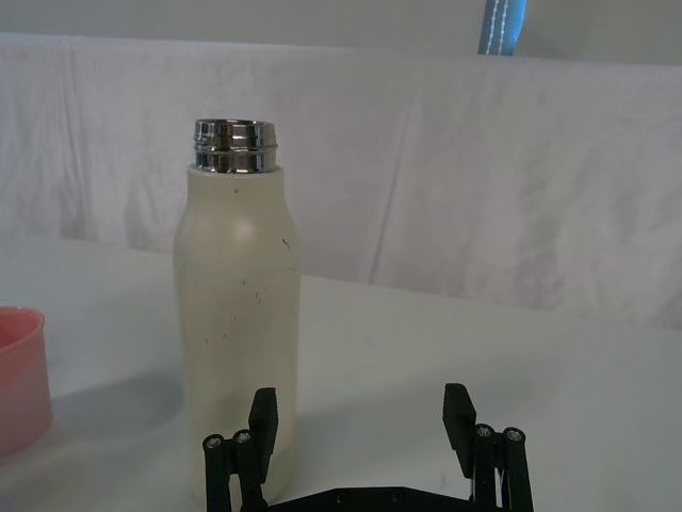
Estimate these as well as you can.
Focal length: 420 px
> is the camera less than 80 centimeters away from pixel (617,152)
yes
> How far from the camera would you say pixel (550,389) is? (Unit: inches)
15.1 inches
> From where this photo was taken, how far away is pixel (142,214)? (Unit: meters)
0.700 meters
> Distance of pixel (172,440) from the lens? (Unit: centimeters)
30.3 centimeters
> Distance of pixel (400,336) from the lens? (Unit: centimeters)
45.8 centimeters
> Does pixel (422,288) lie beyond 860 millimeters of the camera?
no
